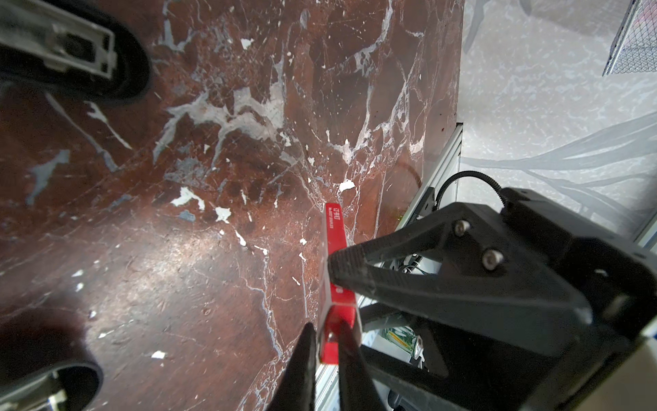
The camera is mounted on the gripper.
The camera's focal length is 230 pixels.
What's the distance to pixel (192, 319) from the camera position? 14.4 cm.
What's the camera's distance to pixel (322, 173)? 20.9 cm.
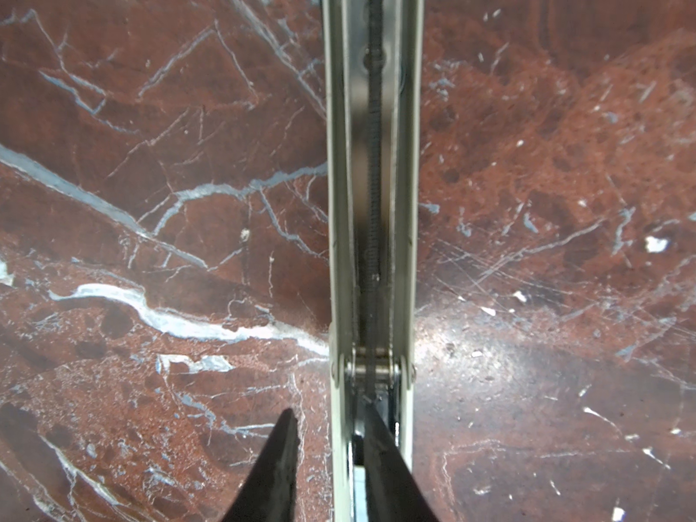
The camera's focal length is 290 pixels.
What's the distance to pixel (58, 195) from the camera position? 10.8 cm.
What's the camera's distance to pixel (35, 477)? 15.8 cm.
